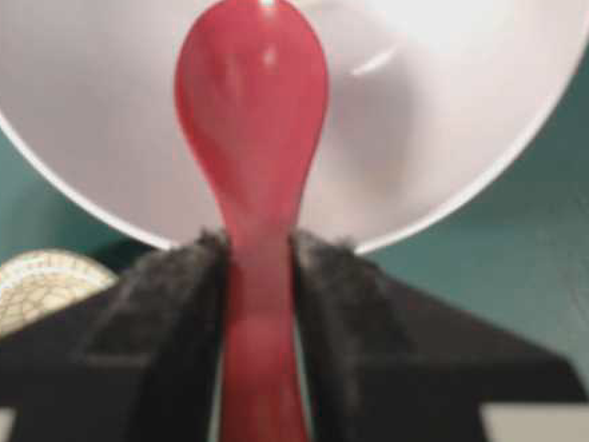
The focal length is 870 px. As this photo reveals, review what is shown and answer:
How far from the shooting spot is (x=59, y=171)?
230 millimetres

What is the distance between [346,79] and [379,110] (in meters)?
0.018

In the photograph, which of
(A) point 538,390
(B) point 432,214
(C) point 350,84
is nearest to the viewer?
(A) point 538,390

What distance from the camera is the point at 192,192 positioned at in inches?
9.66

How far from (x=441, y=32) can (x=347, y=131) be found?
0.038 m

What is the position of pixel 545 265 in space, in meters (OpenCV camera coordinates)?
(0.082, 0.014, 0.287)

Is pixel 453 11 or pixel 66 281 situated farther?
pixel 66 281

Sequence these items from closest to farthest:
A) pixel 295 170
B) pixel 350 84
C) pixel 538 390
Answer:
pixel 538 390 → pixel 295 170 → pixel 350 84

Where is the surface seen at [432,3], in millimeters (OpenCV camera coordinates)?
(39, -62, 249)

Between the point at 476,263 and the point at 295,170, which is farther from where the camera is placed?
the point at 476,263

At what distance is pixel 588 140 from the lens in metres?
0.274

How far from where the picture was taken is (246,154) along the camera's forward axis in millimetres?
171

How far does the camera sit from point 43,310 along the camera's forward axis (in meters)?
0.306

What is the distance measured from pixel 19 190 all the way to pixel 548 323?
190 millimetres

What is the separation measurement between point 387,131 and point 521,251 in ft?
0.239

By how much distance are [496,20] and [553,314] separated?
110 millimetres

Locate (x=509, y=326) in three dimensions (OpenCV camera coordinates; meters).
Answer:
(0.073, 0.036, 0.295)

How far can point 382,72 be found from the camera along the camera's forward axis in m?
0.256

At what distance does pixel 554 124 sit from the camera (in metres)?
0.274

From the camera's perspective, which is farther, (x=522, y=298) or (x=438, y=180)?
(x=522, y=298)

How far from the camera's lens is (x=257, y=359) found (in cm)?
14.8

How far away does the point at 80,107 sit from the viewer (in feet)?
0.803

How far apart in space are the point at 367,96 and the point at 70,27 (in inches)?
3.52
